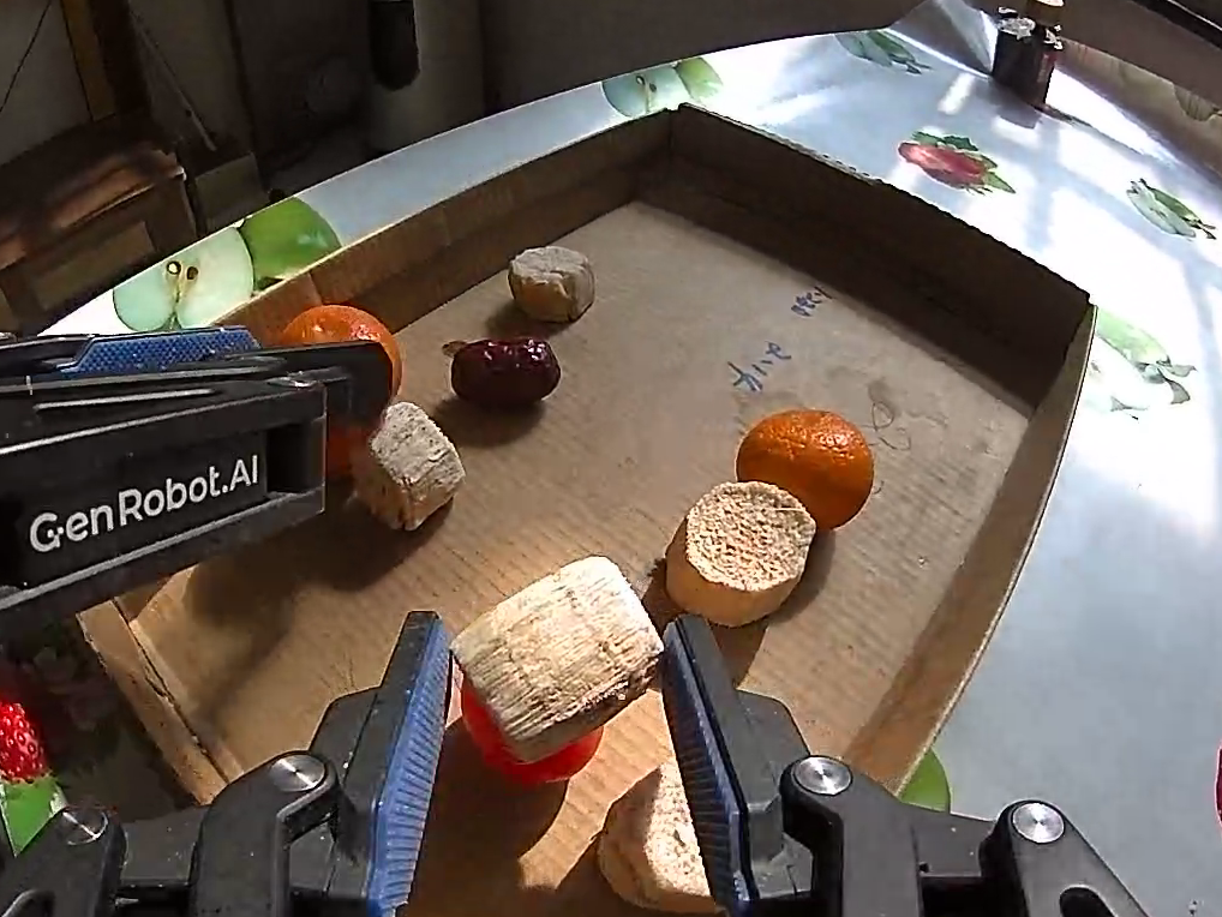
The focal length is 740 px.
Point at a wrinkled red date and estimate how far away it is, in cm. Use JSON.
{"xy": [497, 373], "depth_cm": 21.1}
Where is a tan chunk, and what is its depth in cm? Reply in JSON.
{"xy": [570, 649], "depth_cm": 10.8}
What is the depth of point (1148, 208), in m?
0.354
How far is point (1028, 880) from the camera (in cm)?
5.3
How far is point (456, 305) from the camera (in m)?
0.260
